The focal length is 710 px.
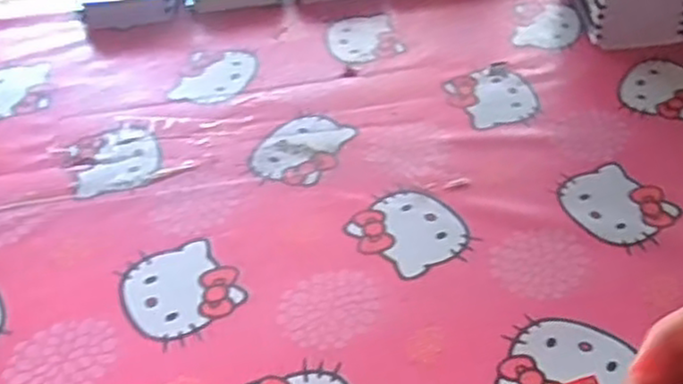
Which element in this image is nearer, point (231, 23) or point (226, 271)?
point (226, 271)

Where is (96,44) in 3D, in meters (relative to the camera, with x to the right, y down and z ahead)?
(-0.235, -0.146, 0.760)

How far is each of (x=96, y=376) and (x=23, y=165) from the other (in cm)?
23.0

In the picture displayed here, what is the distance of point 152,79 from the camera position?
703 millimetres

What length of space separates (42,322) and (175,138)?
18.3cm

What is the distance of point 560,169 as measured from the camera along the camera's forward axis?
1.790 ft

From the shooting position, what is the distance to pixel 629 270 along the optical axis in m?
0.469

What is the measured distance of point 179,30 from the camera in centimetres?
75.5

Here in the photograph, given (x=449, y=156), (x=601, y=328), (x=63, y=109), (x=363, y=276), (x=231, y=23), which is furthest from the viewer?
(x=231, y=23)

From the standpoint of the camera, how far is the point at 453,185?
1.801 feet

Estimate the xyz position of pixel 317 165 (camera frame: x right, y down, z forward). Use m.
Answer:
(-0.016, -0.021, 0.589)

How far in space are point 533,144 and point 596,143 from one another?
0.052 meters

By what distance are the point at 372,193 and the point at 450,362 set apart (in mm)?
162

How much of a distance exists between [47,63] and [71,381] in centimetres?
37.4

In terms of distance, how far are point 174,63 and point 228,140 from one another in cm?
13.7

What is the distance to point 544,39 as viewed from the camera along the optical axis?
66.3 cm

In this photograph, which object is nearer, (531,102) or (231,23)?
(531,102)

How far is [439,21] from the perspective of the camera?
2.340 feet

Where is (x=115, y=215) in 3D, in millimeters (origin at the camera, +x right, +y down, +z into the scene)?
(-167, 18, 583)

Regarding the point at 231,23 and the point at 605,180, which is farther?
the point at 231,23

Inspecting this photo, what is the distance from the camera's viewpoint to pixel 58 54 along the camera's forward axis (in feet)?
2.473

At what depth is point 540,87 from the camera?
616 mm

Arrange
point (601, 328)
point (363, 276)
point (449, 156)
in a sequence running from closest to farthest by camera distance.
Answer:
point (601, 328) < point (363, 276) < point (449, 156)
